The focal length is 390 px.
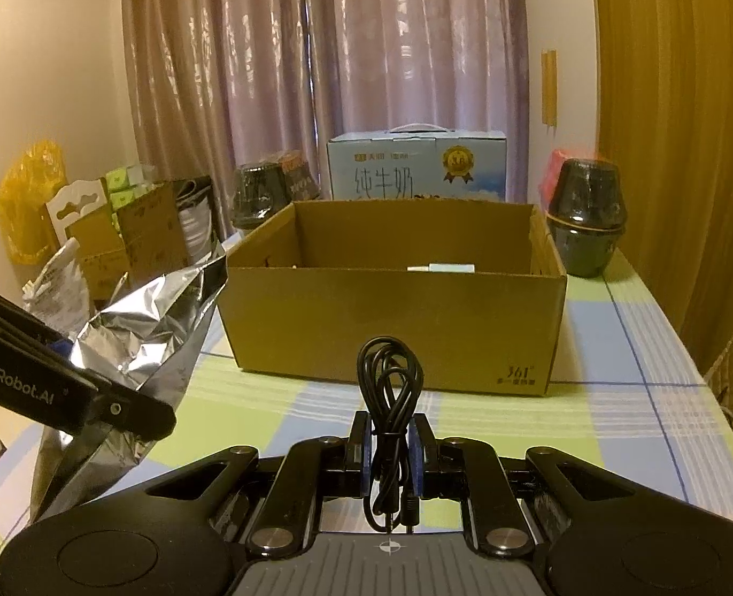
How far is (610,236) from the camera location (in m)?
0.490

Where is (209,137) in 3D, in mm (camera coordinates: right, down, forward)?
(-688, -707, 1561)

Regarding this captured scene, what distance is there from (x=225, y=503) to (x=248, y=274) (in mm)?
317

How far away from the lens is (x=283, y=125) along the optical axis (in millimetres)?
1472

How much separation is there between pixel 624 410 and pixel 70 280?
137.0cm

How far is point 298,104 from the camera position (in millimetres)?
1434

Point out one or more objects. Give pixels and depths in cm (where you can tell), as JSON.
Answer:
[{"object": "cardboard box", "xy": [396, 320], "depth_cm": 34.7}, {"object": "coiled black cable", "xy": [390, 386]}, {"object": "blue milk carton", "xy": [417, 170], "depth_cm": 57.5}]

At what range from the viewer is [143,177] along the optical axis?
1.347 m

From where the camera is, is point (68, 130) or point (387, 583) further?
point (68, 130)

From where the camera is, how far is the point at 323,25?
4.177 feet

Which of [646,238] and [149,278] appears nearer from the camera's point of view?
[646,238]

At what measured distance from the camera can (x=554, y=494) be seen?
0.063 meters

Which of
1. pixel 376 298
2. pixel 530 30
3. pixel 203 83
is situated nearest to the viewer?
pixel 376 298

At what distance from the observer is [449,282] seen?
1.038 ft

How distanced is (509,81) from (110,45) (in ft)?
6.250

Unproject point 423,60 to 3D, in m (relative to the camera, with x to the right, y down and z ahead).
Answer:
(0.195, -0.878, 1.286)

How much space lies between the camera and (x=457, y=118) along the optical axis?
135.6 cm

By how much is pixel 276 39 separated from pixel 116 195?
0.861m
